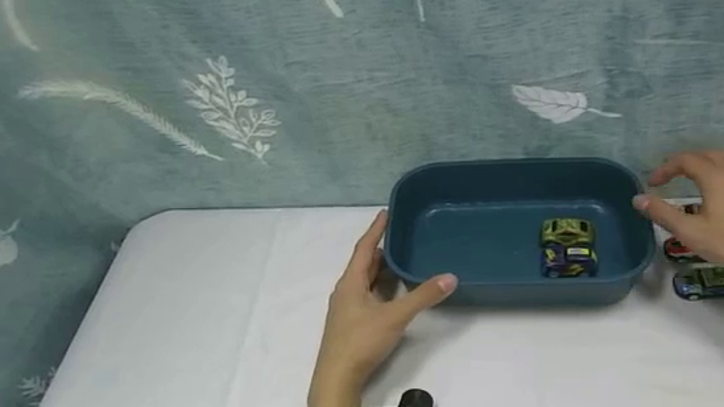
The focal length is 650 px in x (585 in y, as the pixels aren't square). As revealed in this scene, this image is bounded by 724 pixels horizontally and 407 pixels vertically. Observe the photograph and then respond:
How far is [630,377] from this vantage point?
0.531 m

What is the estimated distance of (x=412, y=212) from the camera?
2.271 feet

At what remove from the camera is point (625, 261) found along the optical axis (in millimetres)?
604

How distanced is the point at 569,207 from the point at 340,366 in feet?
0.987

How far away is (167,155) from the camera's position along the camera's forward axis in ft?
2.342

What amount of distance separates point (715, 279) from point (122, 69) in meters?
0.574

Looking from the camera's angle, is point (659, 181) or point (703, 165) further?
point (659, 181)

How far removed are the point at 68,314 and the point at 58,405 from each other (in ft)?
0.343

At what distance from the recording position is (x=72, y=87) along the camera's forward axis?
2.050ft

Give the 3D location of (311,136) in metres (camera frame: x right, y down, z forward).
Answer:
(-0.048, -0.074, 0.651)

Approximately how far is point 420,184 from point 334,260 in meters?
0.128

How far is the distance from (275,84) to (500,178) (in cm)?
26.2

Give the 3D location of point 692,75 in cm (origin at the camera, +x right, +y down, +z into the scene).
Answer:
(28.6, -12.4, 53.1)

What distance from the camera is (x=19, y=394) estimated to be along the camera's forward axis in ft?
2.144

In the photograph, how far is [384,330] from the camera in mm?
545

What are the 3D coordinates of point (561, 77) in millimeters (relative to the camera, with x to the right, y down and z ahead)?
(173, -122, 546)

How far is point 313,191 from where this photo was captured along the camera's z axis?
0.732 metres

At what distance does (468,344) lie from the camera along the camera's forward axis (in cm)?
58.4

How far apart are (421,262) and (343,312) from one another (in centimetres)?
12.6
